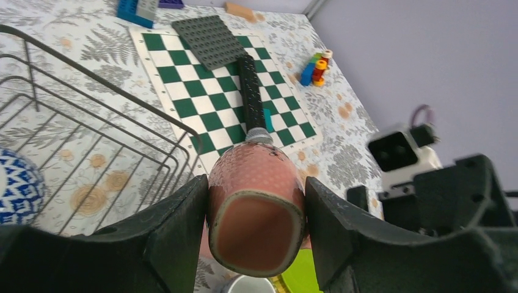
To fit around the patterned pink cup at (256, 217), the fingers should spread 4.7 centimetres.
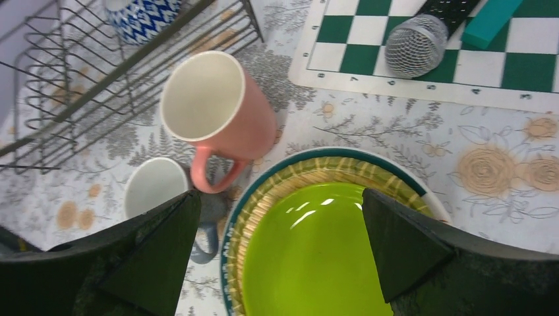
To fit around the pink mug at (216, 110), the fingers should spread 8.1 centimetres.
